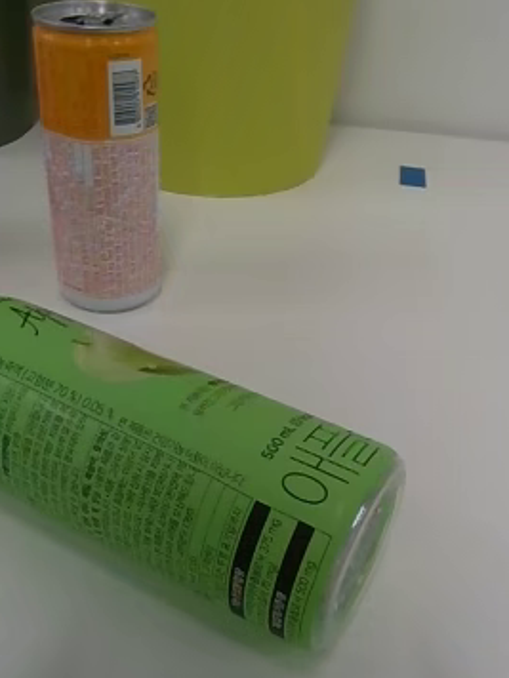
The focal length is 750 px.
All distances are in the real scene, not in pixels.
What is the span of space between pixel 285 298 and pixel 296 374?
2.70 inches

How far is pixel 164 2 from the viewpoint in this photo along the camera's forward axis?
0.43m

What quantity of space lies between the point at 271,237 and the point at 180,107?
0.321ft

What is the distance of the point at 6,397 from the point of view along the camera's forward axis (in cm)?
23.0

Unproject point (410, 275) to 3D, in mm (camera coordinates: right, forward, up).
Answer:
(89, 429, 36)

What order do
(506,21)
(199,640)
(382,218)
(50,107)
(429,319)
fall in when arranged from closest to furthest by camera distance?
(199,640), (50,107), (429,319), (382,218), (506,21)

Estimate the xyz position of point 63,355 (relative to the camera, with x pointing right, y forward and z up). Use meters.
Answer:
(-0.060, 0.236, -0.005)

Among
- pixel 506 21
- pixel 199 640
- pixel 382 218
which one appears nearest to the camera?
pixel 199 640

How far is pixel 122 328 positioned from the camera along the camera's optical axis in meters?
0.36

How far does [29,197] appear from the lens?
0.48 meters

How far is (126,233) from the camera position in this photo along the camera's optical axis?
1.160 ft

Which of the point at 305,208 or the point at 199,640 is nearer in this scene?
the point at 199,640

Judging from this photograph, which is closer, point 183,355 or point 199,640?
point 199,640

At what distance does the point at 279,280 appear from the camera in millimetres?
415

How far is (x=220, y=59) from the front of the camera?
451mm

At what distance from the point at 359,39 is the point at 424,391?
38.2 cm

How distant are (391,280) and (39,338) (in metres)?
0.23

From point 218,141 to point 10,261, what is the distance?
6.04 inches

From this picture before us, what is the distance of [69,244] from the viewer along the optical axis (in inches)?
14.11

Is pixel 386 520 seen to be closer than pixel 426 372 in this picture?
Yes

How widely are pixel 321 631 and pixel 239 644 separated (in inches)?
1.45

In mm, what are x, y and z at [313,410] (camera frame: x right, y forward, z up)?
(25, 322, -31)

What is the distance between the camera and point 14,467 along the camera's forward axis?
0.23 meters
